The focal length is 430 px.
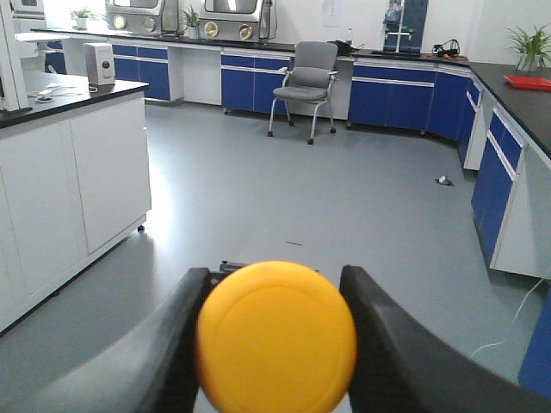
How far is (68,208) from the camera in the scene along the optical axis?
175.1cm

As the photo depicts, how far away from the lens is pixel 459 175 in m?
3.324

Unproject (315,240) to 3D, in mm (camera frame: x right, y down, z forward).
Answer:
(218, 260, 2309)

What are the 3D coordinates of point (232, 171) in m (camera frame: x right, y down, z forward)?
(-0.328, -0.159, 3.241)

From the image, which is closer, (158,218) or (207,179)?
(158,218)

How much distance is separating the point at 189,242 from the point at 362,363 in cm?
220.3

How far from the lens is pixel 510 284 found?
2007 millimetres

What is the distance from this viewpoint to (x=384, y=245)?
2.292 meters

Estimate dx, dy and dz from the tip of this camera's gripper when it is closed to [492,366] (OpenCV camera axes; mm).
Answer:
(772, 590, 1415)

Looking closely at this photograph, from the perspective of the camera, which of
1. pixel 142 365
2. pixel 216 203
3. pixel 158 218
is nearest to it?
pixel 142 365

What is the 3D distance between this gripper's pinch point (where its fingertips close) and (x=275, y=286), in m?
0.028

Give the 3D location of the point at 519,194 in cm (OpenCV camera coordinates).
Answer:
(105.3, 1.0, 185.9)

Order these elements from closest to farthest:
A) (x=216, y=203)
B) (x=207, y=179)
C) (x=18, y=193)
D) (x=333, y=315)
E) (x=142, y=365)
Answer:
(x=142, y=365), (x=333, y=315), (x=18, y=193), (x=216, y=203), (x=207, y=179)

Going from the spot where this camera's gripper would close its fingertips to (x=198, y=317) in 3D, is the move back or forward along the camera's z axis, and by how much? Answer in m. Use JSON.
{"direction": "back", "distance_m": 0.024}

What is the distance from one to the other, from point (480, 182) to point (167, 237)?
179.9 cm

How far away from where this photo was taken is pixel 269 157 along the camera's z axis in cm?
357.7

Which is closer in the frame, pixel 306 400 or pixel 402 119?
pixel 306 400

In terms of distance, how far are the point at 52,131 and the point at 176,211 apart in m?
1.042

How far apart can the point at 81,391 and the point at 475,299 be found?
6.834ft

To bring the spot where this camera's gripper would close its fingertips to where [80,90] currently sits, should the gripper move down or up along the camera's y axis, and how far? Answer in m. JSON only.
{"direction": "up", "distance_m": 0.478}

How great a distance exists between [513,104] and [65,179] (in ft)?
6.832

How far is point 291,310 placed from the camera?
0.092m

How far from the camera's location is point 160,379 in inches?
2.73

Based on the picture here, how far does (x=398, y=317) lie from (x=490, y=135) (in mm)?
2675

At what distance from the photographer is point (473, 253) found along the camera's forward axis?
225.7 cm

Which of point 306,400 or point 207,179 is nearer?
point 306,400

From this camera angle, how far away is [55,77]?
7.022ft
